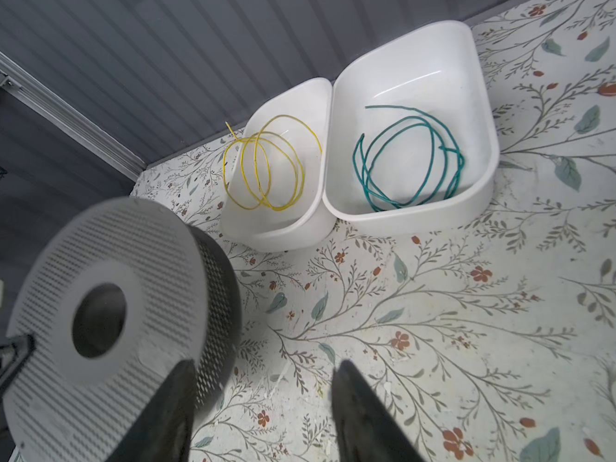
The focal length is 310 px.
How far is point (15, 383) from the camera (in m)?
0.26
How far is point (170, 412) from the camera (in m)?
0.07
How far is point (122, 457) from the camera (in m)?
0.06
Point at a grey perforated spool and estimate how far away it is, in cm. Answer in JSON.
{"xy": [76, 398], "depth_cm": 23.5}
